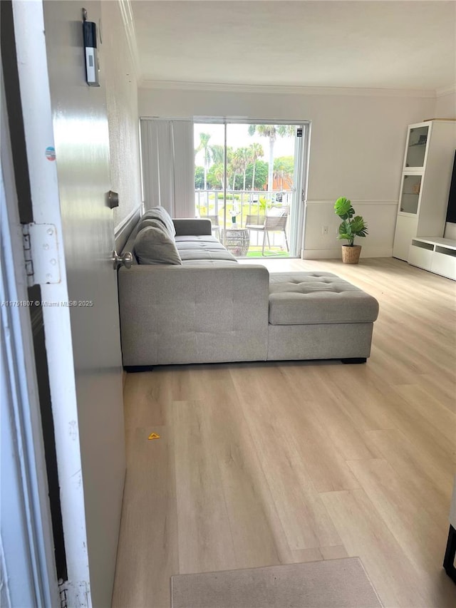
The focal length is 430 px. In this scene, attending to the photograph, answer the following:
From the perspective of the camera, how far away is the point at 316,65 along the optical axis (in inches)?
184

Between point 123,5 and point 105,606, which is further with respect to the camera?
point 123,5

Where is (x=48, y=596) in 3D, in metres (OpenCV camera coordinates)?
(-0.34, 0.55, 0.80)

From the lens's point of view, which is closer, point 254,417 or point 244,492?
point 244,492

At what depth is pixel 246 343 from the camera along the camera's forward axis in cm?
262

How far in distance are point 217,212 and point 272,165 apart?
51.9 inches

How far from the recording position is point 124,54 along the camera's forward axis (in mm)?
3402

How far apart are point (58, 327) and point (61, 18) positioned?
52cm

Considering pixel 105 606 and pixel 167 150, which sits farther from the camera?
pixel 167 150

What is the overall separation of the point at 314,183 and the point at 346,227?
30.9 inches

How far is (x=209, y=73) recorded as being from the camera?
199 inches

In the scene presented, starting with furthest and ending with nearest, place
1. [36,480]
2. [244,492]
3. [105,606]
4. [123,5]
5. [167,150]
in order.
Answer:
[167,150] > [123,5] > [244,492] > [105,606] > [36,480]

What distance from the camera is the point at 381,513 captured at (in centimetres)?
149

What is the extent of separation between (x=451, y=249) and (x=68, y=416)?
17.8 ft

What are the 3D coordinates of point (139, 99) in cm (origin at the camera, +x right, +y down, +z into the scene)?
(-114, -262, 550)

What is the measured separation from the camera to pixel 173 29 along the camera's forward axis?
3545 millimetres

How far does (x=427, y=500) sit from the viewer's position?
5.10ft

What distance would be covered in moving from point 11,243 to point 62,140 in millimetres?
212

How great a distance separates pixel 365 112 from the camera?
5918 mm

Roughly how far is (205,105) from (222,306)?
161 inches

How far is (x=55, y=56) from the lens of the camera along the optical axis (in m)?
0.68

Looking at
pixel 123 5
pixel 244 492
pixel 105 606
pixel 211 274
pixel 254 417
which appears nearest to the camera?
pixel 105 606

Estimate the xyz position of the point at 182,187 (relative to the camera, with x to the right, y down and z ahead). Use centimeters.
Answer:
(-62, -159, 585)
